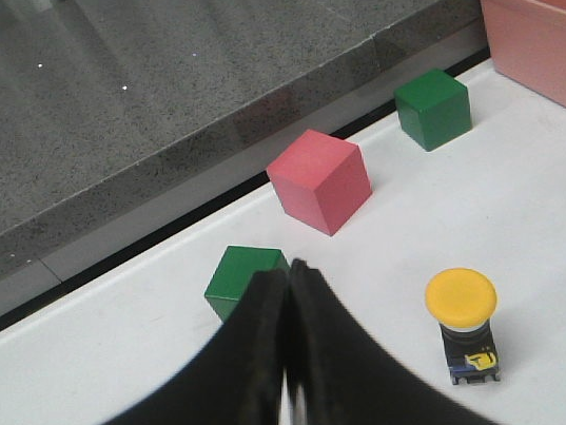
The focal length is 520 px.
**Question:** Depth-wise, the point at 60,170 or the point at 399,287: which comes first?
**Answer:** the point at 399,287

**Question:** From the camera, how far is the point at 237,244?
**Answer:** roughly 477 mm

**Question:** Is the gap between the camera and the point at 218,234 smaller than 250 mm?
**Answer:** nope

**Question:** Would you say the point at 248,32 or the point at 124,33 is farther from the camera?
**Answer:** the point at 124,33

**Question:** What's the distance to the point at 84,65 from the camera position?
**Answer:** roughly 650 mm

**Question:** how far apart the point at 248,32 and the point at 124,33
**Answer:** roughly 216 mm

